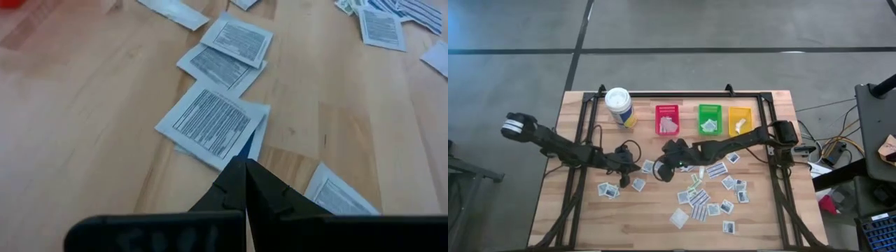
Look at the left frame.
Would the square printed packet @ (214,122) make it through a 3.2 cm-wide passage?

no

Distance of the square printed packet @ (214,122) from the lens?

6 in

